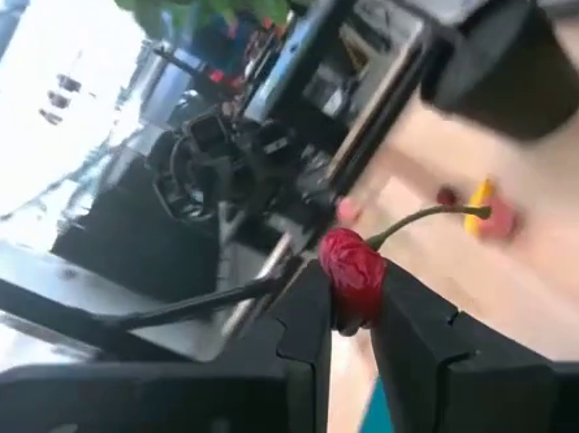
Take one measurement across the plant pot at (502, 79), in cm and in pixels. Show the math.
Real size ≈ 13.7 cm
Edges: (461, 24), (561, 125)
Apparent size = √((561 - 461)² + (125 - 24)²) = 142 px
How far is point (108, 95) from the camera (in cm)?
374.5
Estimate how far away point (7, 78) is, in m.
3.469
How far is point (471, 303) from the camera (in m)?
0.356
